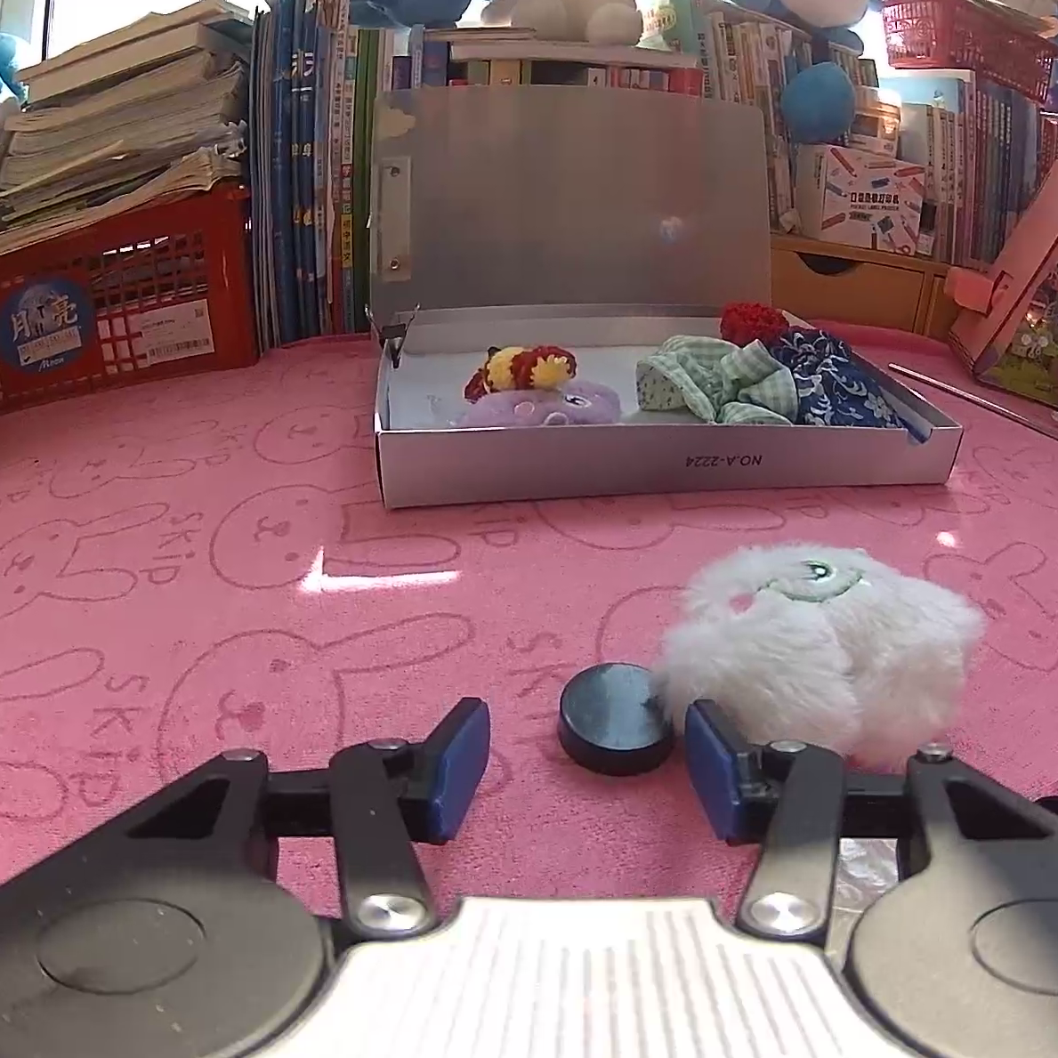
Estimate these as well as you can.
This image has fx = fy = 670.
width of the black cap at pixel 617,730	2.9cm.
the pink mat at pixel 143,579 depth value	22.4cm.
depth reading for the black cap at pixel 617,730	17.2cm.
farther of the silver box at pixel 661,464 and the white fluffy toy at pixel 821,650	The silver box.
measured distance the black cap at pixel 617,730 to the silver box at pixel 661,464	14.6cm.
